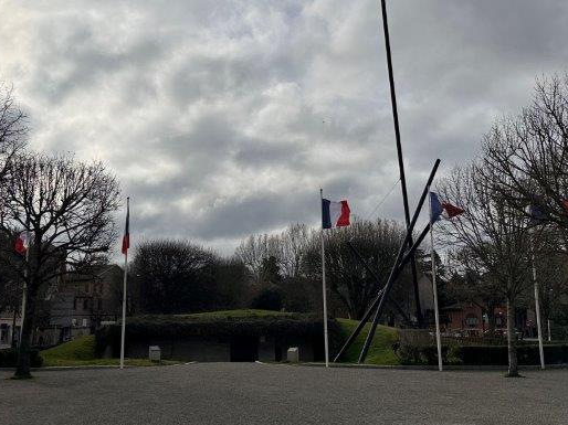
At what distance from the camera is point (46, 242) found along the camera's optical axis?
2534 cm

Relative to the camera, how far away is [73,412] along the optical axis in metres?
13.9

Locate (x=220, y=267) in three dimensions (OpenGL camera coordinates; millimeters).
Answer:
(-6909, -5942, -68072)

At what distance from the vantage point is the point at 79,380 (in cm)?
2208

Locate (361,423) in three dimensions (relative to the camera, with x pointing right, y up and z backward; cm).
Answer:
(148, -403, -1242)

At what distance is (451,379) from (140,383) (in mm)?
10495

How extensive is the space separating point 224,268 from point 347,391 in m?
51.5

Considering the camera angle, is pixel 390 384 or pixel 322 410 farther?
pixel 390 384

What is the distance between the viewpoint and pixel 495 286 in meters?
27.6

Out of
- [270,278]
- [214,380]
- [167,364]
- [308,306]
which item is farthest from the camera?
[270,278]

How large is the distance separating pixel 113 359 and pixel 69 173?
38.4ft

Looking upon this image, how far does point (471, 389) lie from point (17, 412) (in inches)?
489

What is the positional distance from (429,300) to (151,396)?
177 ft

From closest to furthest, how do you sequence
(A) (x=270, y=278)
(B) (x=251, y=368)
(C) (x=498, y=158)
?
1. (C) (x=498, y=158)
2. (B) (x=251, y=368)
3. (A) (x=270, y=278)

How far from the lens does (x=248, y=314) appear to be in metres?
44.4

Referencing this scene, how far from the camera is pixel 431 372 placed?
83.6ft

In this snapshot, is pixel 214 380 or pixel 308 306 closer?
pixel 214 380

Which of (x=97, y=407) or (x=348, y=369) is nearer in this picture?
(x=97, y=407)

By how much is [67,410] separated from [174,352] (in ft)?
83.3

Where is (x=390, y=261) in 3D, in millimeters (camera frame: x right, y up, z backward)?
(9436, -4279, -56799)

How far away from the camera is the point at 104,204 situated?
89.8 feet

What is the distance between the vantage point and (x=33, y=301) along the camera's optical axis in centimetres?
2437

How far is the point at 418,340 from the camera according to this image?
95.5 ft
